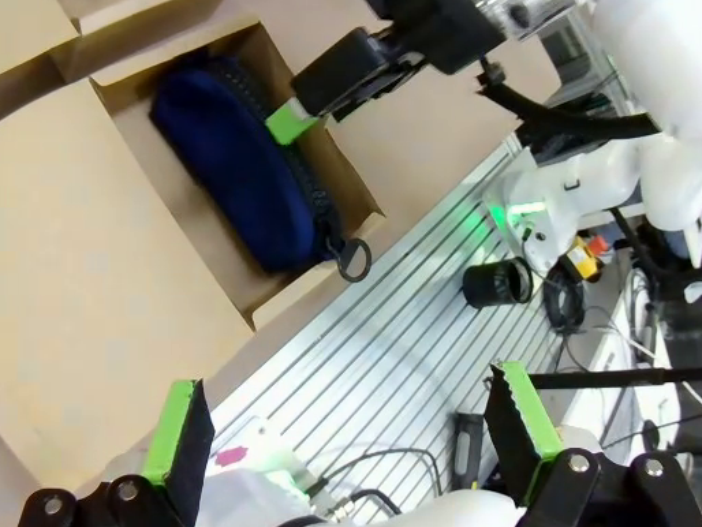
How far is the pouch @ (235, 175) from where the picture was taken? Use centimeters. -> ~44 cm
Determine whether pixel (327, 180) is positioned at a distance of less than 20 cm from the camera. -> No
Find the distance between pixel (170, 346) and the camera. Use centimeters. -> ~34 cm
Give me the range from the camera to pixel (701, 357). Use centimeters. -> ~316 cm
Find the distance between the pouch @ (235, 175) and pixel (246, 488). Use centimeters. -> ~35 cm
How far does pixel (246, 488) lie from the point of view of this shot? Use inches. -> ~21 in
